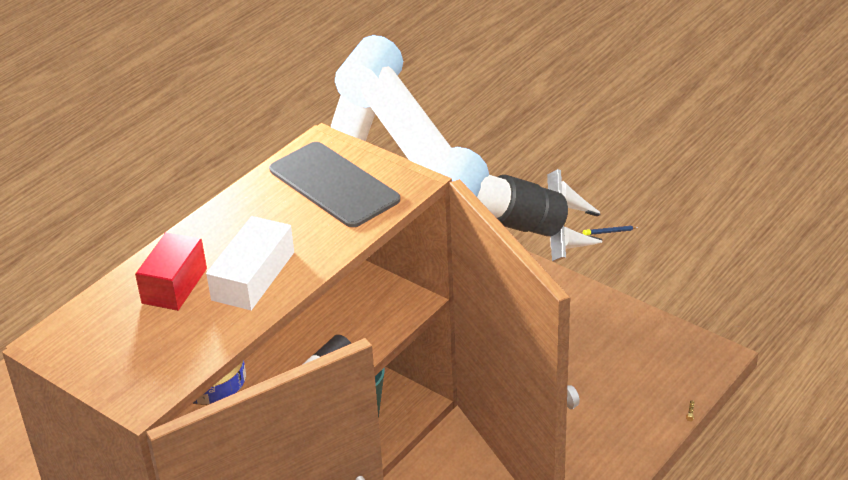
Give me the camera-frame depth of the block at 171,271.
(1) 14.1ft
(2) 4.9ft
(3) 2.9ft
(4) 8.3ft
2
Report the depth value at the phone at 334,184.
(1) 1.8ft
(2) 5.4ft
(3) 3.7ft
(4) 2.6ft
2
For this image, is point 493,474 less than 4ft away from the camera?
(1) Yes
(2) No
2
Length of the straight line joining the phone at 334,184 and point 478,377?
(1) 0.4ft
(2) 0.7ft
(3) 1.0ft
3
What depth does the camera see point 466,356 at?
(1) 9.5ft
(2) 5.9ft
2
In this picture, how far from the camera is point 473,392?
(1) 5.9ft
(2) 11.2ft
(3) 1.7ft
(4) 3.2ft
1
